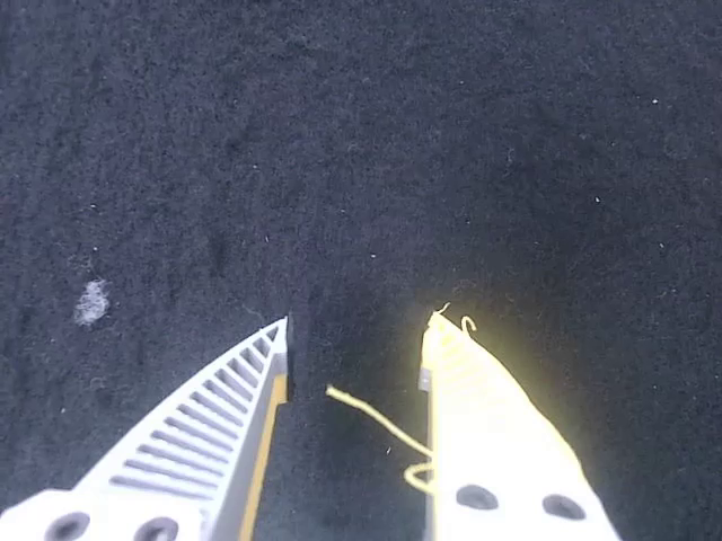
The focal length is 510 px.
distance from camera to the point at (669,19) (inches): 7.8
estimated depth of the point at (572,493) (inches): 3.0
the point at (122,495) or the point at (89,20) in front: point at (122,495)
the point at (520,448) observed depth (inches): 3.4
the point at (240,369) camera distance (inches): 4.3
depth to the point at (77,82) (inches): 6.7
